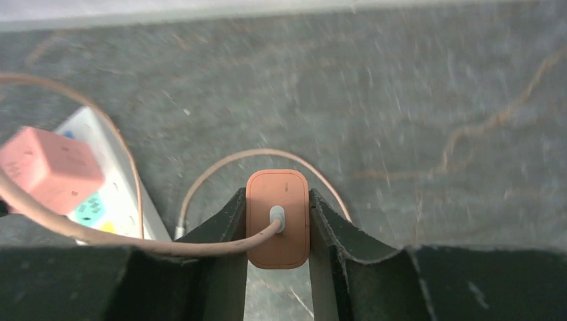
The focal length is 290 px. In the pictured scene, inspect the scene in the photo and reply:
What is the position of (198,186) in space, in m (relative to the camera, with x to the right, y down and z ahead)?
(-0.088, 0.026, 0.305)

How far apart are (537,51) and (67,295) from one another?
35.2 cm

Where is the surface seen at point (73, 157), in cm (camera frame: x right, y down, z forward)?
(-20.5, -0.4, 28.1)

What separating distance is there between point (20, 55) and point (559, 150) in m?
0.661

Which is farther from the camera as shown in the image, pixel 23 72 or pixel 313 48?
pixel 23 72

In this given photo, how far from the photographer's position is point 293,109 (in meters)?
0.298

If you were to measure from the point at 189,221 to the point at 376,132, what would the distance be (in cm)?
20.6

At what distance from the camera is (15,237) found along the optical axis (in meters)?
0.351

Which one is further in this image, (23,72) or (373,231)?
(23,72)

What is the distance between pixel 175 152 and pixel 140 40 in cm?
17.0

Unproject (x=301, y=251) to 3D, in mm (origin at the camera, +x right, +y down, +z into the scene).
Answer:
(8, 38, 122)

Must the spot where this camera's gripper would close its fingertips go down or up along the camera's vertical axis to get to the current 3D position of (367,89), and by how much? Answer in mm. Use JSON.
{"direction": "up", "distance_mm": 88}

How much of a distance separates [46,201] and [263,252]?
0.849ft

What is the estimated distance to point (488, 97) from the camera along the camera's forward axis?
25.5cm

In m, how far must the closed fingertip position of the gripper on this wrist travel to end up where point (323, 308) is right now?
0.064

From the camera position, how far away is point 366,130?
275 mm

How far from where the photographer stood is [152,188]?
319 mm

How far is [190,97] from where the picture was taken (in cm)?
33.3

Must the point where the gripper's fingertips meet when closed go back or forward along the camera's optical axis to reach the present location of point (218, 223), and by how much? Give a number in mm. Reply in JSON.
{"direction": "back", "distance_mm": 52}

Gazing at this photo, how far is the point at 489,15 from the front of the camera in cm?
27.1

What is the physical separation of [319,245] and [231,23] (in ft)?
1.043

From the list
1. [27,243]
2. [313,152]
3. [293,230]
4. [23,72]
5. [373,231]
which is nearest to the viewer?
[293,230]

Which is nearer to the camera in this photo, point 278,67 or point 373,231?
point 373,231

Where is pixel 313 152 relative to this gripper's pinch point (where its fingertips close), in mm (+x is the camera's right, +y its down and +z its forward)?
(32, -26, 134)

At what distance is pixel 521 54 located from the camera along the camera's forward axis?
0.256 m

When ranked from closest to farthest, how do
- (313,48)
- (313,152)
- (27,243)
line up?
(313,152)
(313,48)
(27,243)

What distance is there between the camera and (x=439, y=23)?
281 millimetres
